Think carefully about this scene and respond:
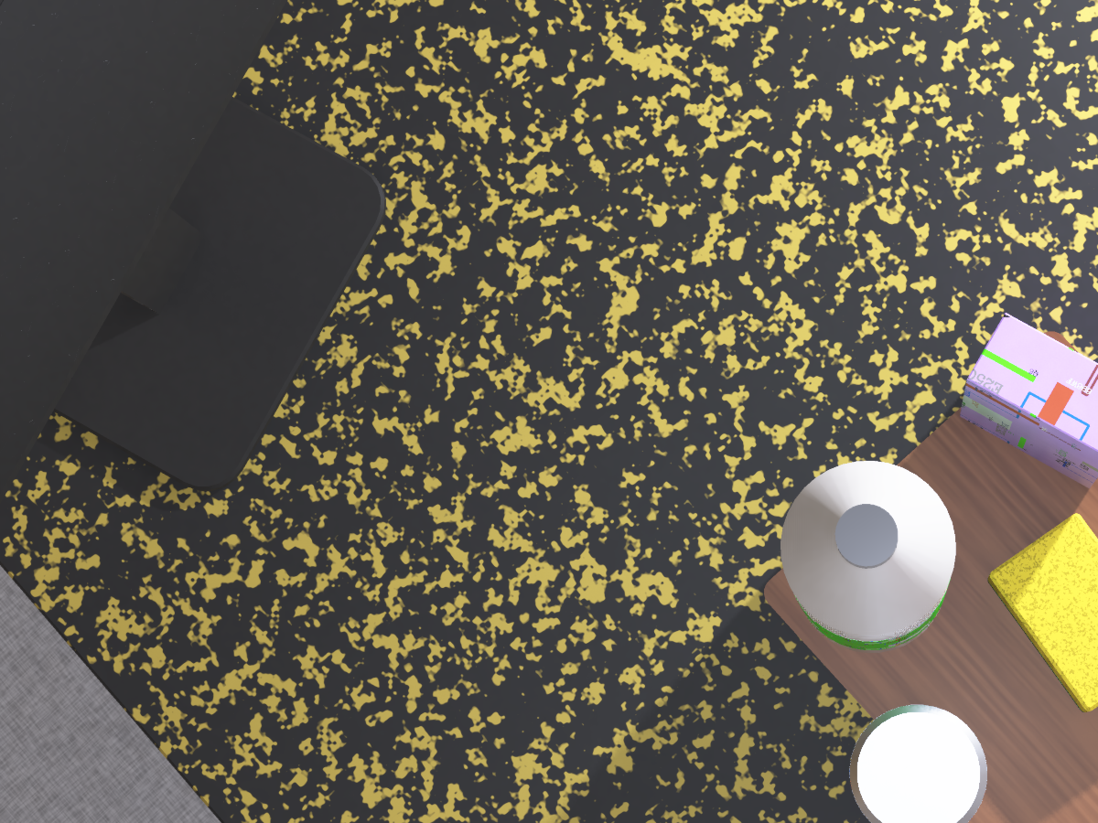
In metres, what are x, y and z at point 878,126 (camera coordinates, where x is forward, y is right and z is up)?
(1.717, 0.196, 0.170)

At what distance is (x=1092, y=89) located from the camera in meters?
1.705

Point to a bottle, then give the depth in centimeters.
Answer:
[868, 555], 137.6 centimeters

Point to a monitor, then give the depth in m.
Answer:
[179, 272], 1.739 m

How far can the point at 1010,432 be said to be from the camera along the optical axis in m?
1.634

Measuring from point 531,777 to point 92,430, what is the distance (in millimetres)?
337

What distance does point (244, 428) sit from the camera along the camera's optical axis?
172.9 cm

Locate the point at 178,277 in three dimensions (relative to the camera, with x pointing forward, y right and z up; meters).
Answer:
(1.742, -0.223, 0.081)

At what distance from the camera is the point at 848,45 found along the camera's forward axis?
1.725 m

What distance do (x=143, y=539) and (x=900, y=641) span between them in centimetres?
46.4

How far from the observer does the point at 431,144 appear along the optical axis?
68.79 inches

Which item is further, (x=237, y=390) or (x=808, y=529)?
(x=237, y=390)

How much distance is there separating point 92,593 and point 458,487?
231 millimetres

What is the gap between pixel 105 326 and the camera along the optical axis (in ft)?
5.731

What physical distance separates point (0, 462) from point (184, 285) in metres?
0.208

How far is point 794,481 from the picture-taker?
1.697 metres

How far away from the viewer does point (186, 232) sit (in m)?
1.712
